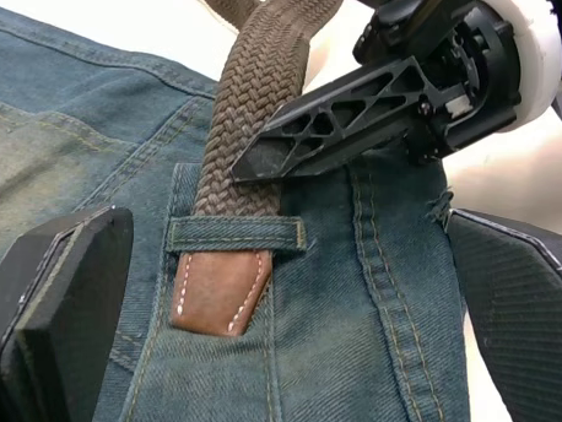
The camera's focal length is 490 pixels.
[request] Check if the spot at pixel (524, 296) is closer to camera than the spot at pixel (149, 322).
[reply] Yes
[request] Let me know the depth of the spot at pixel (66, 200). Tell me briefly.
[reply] 21.4 cm or so.
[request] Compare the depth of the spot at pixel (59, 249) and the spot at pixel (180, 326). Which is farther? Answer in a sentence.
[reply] My answer is the spot at pixel (180, 326).
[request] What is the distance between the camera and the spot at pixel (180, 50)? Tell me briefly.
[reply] Looks like 32.0 cm.
